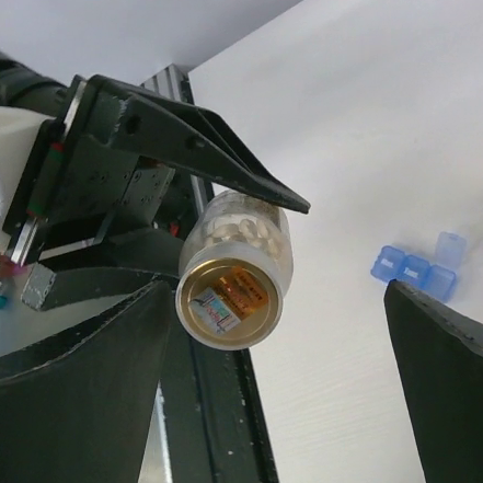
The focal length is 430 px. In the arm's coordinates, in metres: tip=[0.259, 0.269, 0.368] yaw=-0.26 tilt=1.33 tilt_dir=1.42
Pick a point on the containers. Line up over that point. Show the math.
Containers: pixel (415, 266)
Where the gripper would land: (290, 293)
Offset right in the picture ≈ 0.011 m
Offset up in the picture ≈ 0.113 m
Picture right, in the arm's axes = (cos(yaw), sin(yaw)) = (cos(-0.26), sin(-0.26)) = (0.966, -0.257)
Picture up, in the arm's axes = (-sin(yaw), cos(yaw)) = (0.257, 0.966)
Move = offset right · picture right + offset up · picture up = 0.011 · (0.966, -0.257) + 0.113 · (0.257, 0.966) = (0.040, 0.106) m
New position = tip + move = (0.259, 0.269) + (0.040, 0.106) = (0.299, 0.375) m
Distance to move = √(0.040² + 0.106²) = 0.113 m
Lined up already (within 0.02 m)? 0.113 ≥ 0.02, so no
